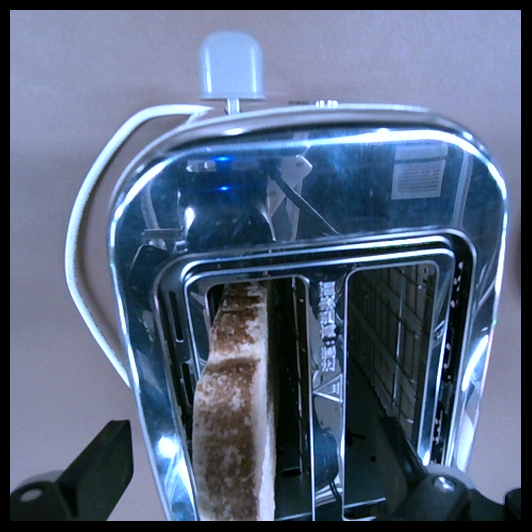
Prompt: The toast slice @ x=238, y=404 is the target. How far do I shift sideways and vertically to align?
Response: 3 mm to the left, then 24 mm up.

